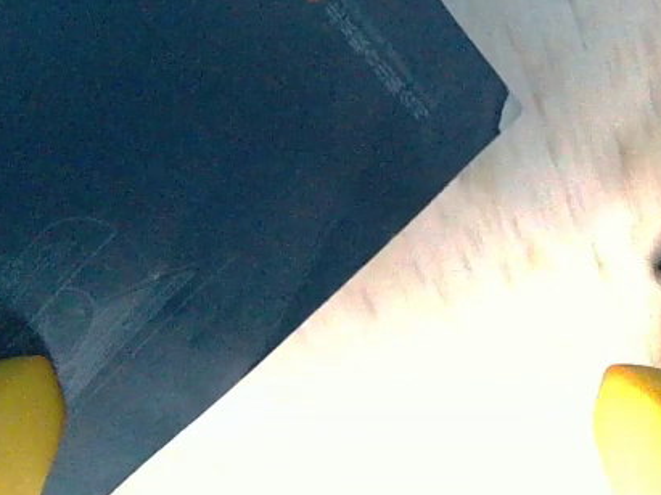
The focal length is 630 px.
With respect to the gripper, is the book at (123, 71) located on the left or on the right? Left
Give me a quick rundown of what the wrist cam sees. A dark blue, flat, book-like item with faint line artwork and pale lettering covers the upper left, and one of its corners looks worn. It's on a pale, streaky surface that's badly overexposed toward the bottom. Two yellow gripper fingertips poke in at the lower left and lower right.
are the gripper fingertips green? No, they're yellow.
